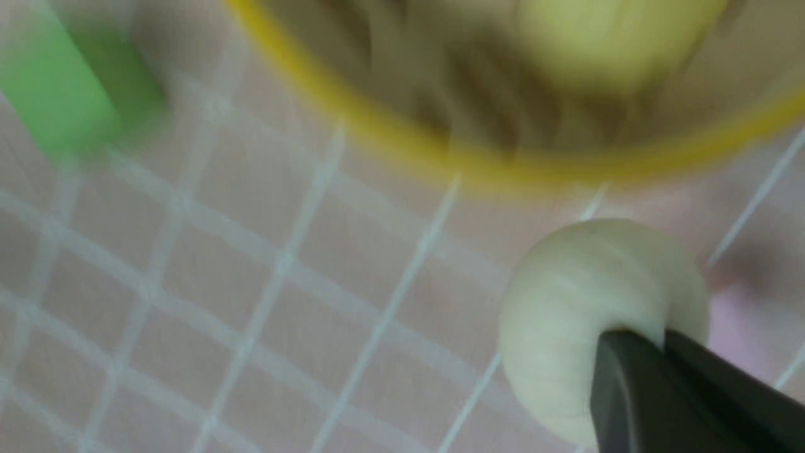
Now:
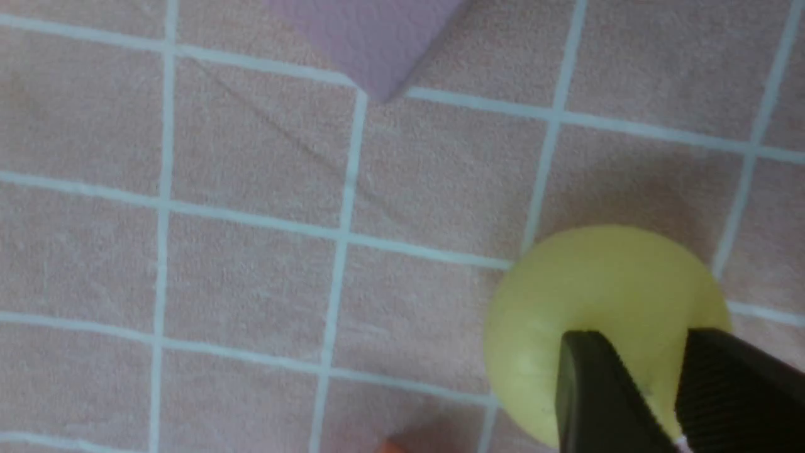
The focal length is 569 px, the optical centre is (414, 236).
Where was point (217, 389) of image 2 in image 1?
out of view
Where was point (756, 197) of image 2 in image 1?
out of view
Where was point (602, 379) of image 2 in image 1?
on the gripper
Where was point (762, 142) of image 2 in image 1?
out of view
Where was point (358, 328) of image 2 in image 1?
out of view
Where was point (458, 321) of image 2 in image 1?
out of view
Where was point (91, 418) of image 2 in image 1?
out of view
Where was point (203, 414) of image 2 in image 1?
out of view
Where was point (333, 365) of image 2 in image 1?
out of view
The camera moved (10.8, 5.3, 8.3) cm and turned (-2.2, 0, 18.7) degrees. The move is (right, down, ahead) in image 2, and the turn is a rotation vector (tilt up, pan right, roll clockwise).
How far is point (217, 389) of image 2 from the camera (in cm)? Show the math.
Same point in image 1: out of view, so can't triangulate
Depth by eye: about 17.3 cm
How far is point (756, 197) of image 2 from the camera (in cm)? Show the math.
Same point in image 1: out of view, so can't triangulate
Depth by eye: about 14.8 cm
